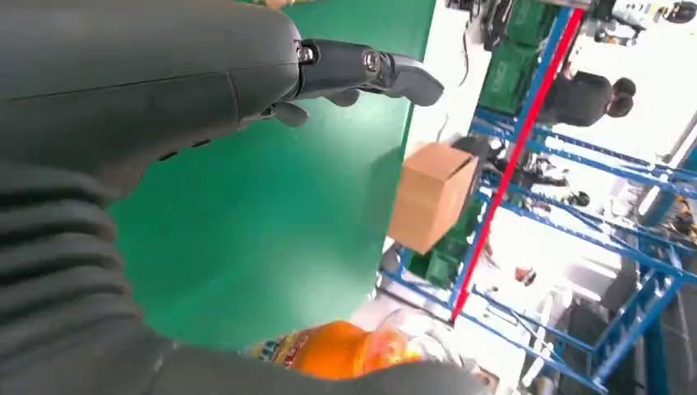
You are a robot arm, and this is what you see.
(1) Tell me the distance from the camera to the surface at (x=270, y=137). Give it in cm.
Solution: 42 cm
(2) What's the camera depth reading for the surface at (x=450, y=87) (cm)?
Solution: 92 cm
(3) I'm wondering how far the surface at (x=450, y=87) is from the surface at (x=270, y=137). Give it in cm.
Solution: 65 cm
